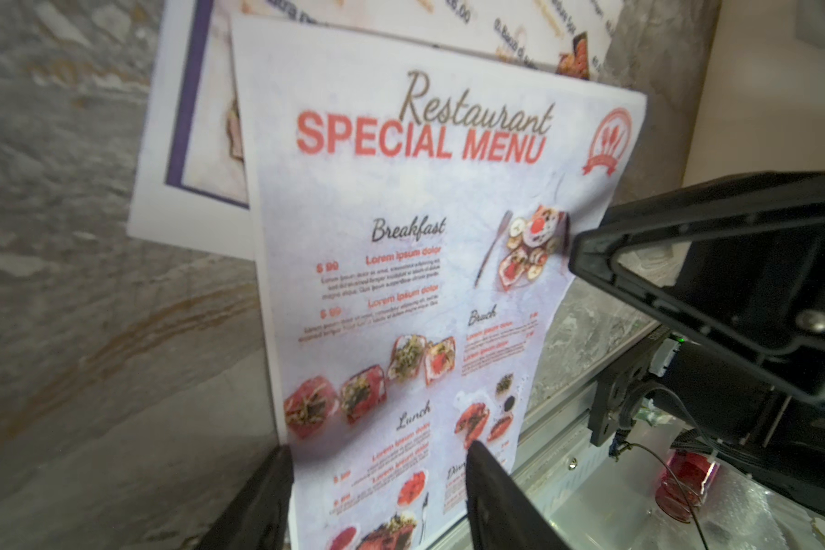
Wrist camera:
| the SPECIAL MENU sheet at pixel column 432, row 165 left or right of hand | right |
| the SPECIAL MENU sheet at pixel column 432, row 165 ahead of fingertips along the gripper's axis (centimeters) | 3 |
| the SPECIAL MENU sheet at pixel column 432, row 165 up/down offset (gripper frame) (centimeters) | up 8 |
